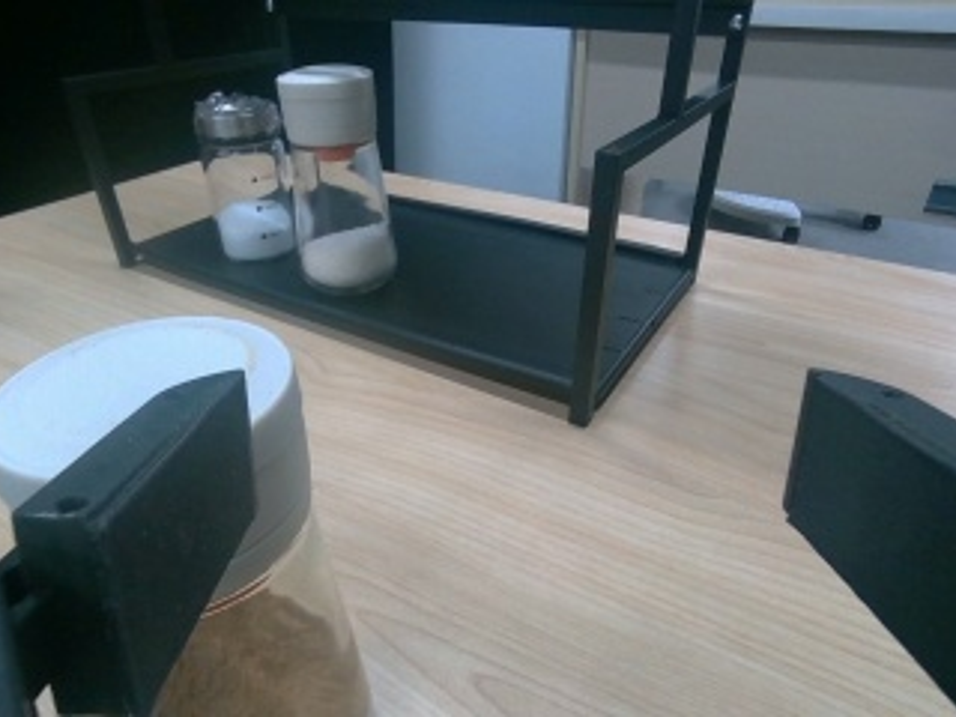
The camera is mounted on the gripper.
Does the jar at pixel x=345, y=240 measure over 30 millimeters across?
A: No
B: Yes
B
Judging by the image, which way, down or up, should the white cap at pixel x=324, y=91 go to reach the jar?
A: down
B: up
A
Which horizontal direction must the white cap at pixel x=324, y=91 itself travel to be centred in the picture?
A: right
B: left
A
